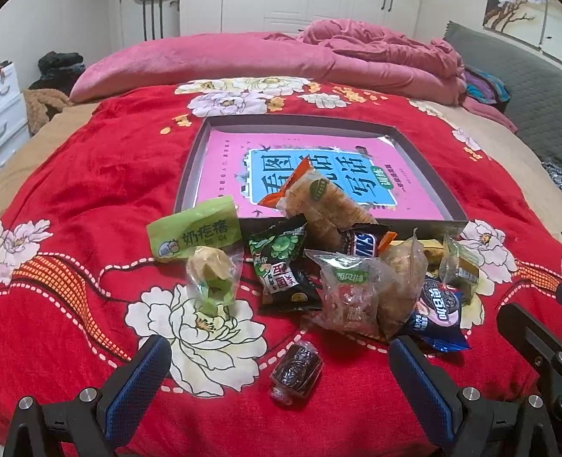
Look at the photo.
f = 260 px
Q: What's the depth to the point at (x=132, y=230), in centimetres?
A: 22.3 centimetres
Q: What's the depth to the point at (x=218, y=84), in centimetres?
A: 53.1 centimetres
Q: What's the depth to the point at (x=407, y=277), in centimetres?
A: 15.5 centimetres
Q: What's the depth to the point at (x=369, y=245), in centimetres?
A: 17.6 centimetres
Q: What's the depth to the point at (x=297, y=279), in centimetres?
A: 17.8 centimetres
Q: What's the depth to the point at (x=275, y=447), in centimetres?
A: 11.7 centimetres
